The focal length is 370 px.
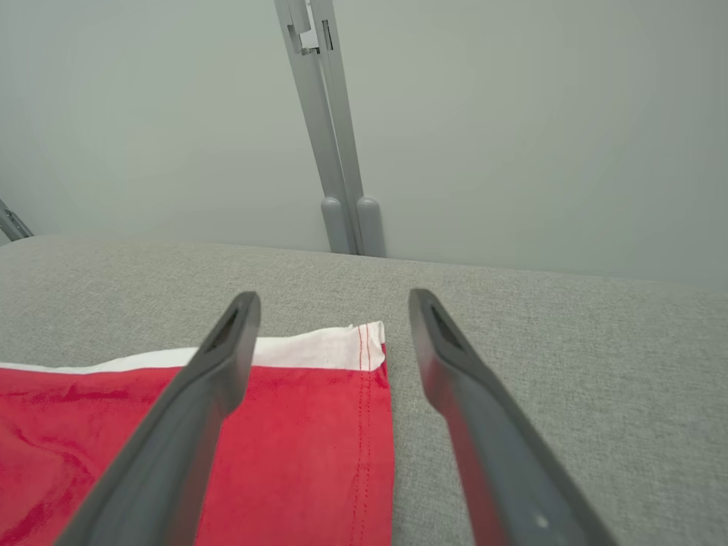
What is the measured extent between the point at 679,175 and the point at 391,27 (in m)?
0.404

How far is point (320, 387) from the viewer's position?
22.4cm

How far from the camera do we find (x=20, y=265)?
0.420 m

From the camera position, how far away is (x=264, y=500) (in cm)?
18.2

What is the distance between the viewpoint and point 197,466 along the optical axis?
66mm

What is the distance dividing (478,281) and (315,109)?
398 mm

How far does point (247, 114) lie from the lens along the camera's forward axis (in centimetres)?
59.6

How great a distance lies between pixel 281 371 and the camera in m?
0.231

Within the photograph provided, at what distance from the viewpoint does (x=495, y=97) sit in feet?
1.612

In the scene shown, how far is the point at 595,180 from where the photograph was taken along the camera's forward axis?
53.2 centimetres

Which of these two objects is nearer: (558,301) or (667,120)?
(558,301)

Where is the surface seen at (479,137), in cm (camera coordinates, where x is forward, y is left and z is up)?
(53.1, -15.7, 18.5)

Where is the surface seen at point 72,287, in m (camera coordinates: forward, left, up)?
(0.360, 0.307, -0.015)

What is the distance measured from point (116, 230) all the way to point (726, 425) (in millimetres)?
1107

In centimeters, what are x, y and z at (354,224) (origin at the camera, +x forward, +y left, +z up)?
(69.6, 1.8, 8.9)

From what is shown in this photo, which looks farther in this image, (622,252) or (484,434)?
(622,252)

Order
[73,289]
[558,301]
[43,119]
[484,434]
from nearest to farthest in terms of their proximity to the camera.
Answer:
[484,434] < [558,301] < [73,289] < [43,119]

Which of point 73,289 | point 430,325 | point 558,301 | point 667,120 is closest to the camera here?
point 430,325

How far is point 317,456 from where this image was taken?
0.196 m

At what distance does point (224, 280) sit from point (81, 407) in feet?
0.500

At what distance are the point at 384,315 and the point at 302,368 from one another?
0.076 metres

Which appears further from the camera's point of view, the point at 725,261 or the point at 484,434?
the point at 725,261

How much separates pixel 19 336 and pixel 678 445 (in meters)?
0.486
